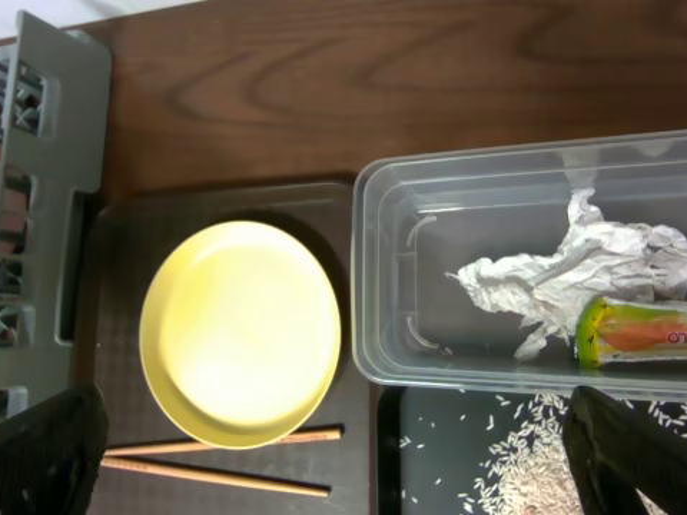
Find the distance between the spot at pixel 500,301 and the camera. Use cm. About 33cm.
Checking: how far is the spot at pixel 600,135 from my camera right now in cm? About 35cm.
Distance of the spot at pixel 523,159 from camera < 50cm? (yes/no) Yes.
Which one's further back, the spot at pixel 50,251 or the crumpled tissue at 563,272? The spot at pixel 50,251.
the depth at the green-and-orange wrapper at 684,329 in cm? About 29cm.
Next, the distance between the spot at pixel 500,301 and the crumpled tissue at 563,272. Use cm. About 5cm.
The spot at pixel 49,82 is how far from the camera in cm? About 42cm.
